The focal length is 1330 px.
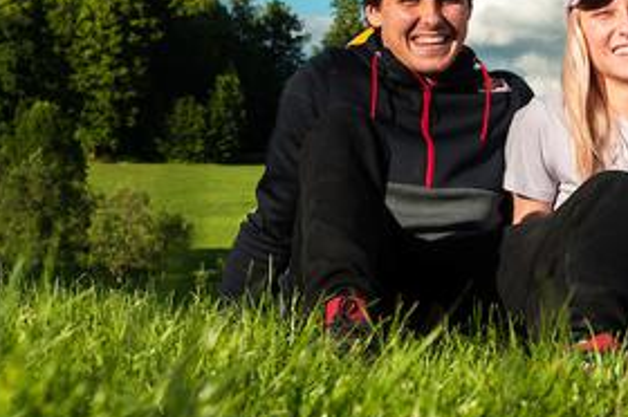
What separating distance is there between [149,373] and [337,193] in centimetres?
196

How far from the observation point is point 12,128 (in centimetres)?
7663

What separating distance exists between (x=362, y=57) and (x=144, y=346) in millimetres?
2920

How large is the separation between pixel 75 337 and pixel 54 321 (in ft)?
1.12

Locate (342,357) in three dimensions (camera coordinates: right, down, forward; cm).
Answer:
(8, 41, 372)

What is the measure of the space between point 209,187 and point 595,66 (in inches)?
2877

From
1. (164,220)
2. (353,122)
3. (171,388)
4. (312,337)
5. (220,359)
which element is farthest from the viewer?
(164,220)

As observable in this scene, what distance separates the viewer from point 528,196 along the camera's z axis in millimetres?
5458

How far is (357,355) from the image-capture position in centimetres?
374

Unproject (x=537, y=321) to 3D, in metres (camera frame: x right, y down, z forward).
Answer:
(0.81, 0.41, 4.81)

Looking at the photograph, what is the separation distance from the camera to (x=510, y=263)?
5253 millimetres

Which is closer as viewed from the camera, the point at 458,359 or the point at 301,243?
the point at 458,359

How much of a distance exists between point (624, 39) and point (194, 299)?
2032 mm

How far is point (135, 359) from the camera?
318 centimetres

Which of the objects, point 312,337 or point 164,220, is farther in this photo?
point 164,220

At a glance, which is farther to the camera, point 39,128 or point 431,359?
point 39,128

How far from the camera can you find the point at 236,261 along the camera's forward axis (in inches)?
250

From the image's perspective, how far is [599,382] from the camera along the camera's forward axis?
3.22 m

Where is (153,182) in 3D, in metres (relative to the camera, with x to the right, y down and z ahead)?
(-9.44, -1.54, 79.65)

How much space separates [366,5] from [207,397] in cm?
411

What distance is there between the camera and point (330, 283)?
4.75 metres

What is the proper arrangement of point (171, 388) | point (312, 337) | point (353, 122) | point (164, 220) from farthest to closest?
1. point (164, 220)
2. point (353, 122)
3. point (312, 337)
4. point (171, 388)

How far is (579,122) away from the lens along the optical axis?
5344mm
